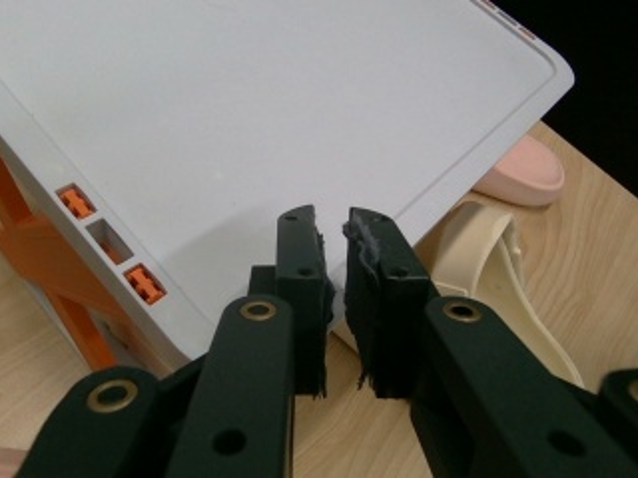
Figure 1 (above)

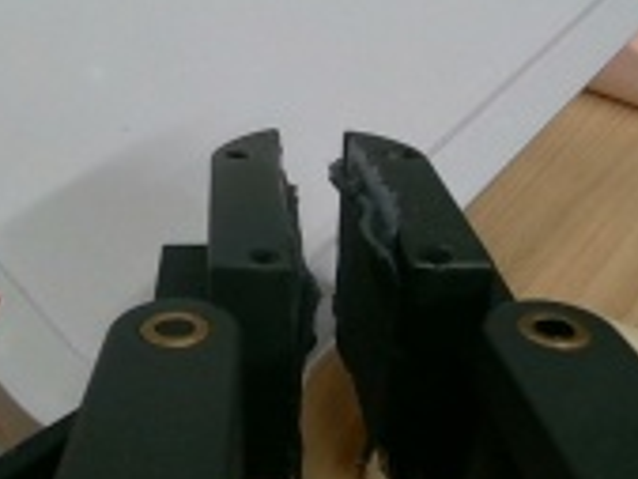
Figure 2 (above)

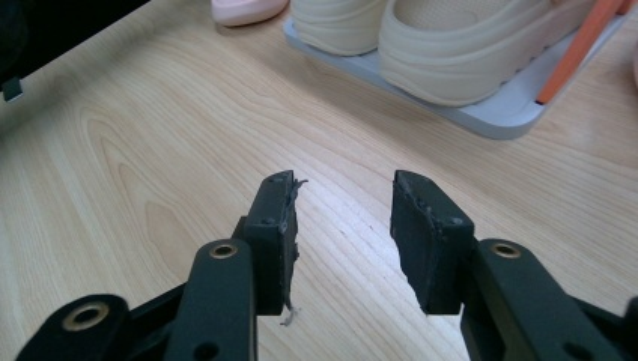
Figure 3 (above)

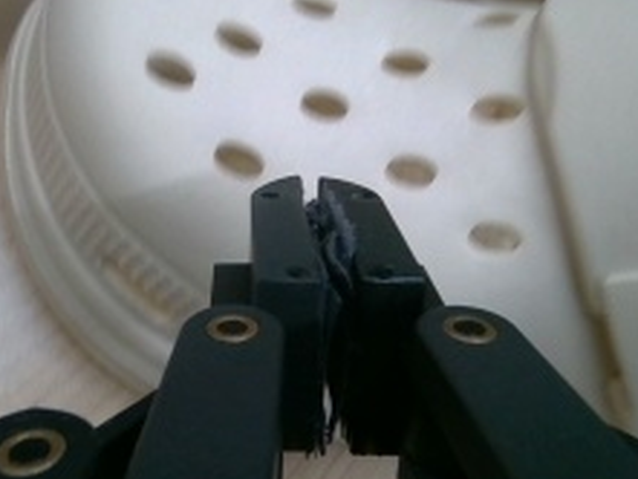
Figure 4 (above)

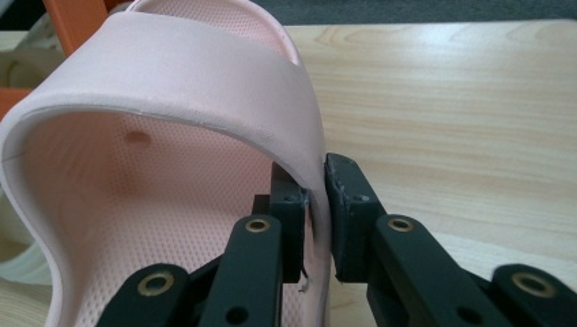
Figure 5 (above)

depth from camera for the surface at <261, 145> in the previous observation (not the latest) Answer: I'd say 123 millimeters.
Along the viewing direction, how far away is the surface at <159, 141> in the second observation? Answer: 115 millimeters.
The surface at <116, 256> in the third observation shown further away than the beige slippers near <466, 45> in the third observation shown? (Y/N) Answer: Y.
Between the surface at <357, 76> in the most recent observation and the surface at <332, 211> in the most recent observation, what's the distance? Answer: Somewhere around 207 millimeters.
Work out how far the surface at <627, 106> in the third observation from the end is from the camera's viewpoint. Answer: 205 millimeters or so.
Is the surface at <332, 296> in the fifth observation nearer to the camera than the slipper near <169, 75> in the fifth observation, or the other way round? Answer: The slipper near <169, 75> in the fifth observation is closer.
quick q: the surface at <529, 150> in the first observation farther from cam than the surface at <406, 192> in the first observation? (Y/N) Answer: Y.
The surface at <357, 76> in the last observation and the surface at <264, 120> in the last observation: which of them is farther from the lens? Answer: the surface at <357, 76> in the last observation
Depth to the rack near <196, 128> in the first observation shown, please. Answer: The camera is 125 millimeters from the rack near <196, 128> in the first observation shown.
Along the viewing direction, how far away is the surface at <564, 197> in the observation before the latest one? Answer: I'd estimate 127 millimeters.
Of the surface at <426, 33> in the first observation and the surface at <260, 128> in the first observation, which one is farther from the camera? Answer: My answer is the surface at <426, 33> in the first observation.
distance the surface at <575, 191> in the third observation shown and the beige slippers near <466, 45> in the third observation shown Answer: Looks like 102 millimeters.
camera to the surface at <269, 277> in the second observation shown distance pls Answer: It's 77 millimeters away.
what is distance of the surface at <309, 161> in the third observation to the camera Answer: It's about 235 millimeters away.
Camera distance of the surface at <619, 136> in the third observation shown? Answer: Maybe 194 millimeters.
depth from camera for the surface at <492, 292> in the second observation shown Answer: Roughly 81 millimeters.
